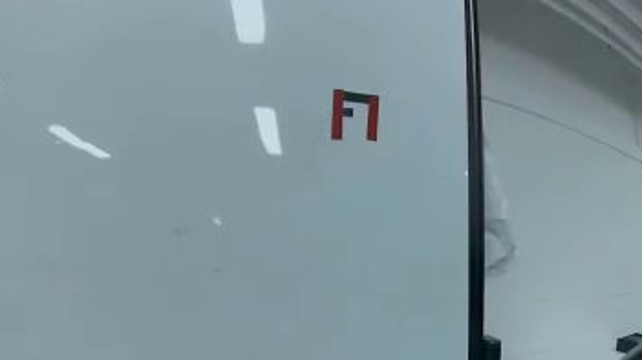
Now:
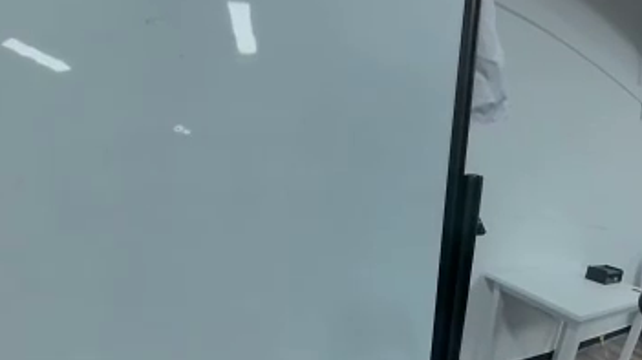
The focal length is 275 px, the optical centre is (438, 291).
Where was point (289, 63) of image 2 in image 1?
[316, 273]
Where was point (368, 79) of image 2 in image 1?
[388, 277]
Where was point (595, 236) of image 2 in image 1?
[621, 303]
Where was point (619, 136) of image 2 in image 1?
[628, 201]
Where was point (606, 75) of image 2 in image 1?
[606, 146]
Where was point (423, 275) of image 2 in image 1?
out of view
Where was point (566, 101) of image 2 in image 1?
[572, 180]
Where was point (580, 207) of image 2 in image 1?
[601, 279]
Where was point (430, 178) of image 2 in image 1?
[452, 351]
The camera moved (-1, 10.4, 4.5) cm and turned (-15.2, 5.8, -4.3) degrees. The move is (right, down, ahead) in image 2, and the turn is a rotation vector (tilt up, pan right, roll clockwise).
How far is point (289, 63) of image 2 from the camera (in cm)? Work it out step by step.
Same point in image 1: (316, 273)
Lens distortion: too large to triangulate
Estimated depth ≈ 17.7 cm
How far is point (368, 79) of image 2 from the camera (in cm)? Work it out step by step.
Same point in image 1: (388, 277)
Lens distortion: too large to triangulate
Estimated depth ≈ 21.3 cm
